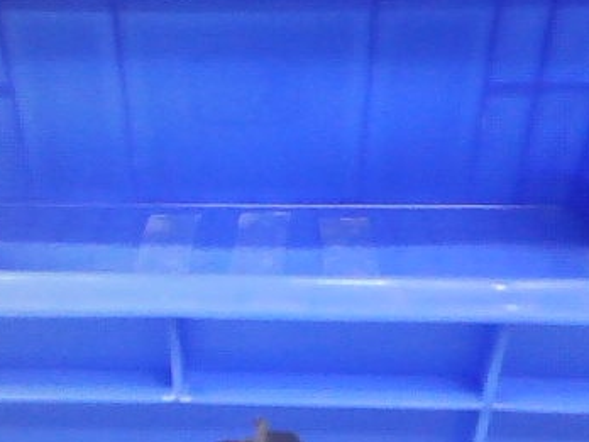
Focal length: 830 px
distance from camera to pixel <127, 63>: 47 centimeters
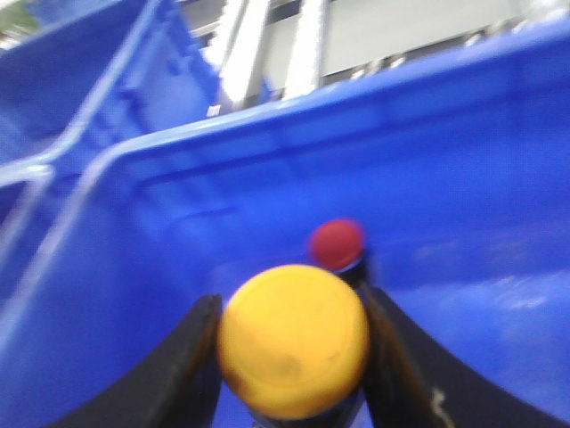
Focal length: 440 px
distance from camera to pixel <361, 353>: 10 centimeters
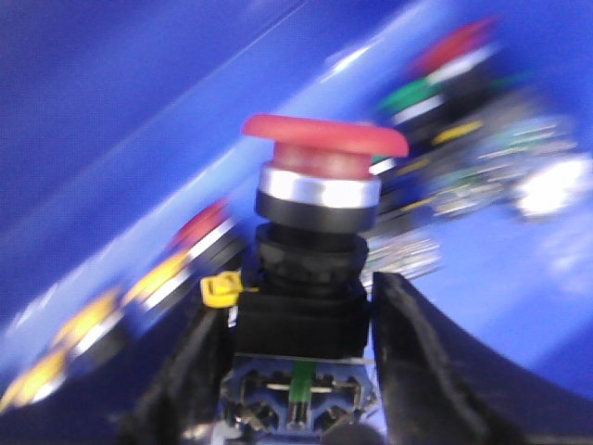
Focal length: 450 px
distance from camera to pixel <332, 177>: 10 centimeters
